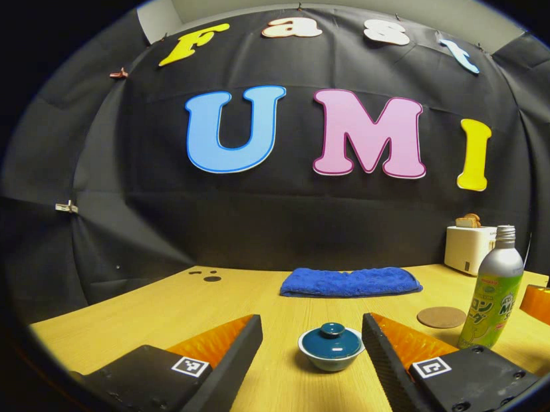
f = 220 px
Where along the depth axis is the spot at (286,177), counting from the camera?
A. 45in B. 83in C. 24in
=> C
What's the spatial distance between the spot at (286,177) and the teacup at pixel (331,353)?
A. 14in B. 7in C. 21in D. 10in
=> C
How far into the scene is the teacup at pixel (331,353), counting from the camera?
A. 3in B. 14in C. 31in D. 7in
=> D
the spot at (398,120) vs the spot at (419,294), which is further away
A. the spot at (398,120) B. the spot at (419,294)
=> A
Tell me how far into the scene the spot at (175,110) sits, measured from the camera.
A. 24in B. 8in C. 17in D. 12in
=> A
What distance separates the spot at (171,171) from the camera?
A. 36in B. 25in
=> B
